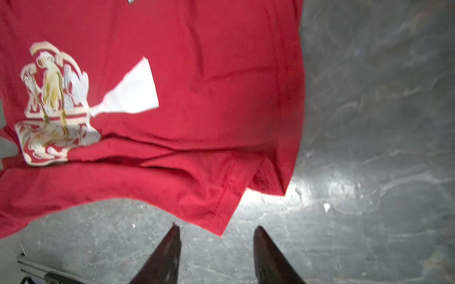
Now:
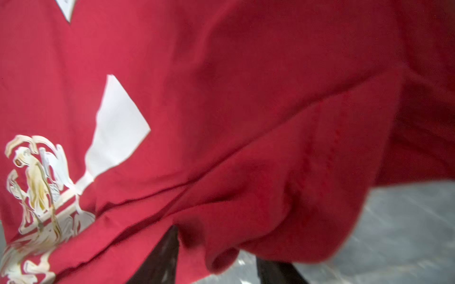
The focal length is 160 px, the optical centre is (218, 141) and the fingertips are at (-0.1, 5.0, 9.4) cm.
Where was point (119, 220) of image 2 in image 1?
[118, 147]
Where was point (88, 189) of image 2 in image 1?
[100, 116]
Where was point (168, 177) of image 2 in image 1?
[160, 139]
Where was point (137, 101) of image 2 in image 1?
[156, 85]
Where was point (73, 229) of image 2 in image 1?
[79, 134]
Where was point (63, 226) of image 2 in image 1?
[71, 129]
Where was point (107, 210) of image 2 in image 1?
[112, 138]
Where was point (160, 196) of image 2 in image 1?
[150, 147]
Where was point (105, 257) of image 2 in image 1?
[106, 166]
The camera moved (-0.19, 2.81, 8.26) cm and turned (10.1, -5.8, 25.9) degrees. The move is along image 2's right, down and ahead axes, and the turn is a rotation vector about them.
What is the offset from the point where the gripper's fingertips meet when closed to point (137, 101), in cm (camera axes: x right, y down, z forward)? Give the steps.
Same point in image 1: (156, 85)
Lens distortion: small
Corrected for the turn = (156, 85) rotated by (-10.1, 5.8, -25.9) degrees = (164, 142)
Shift in y = 142 - 101 = 41 px
Pixels from centre = 142 - 141 = 1 px
Depth = (focal length × move down - pixels from centre × move ahead) / shift = (160 × 2.81 - 1 × 8.26) / 41 = (449.6 - 8.26) / 41 = 441.34 / 41 = 10.8 cm
Right of the camera ≈ -5.5 cm
Down from the camera ≈ -2.5 cm
Offset = (right, down, depth) - fingertips = (-5.5, -2.5, 10.8) - (-0.1, 5.0, 9.4) = (-5.4, -7.5, 1.4) cm
Between the fingers? no
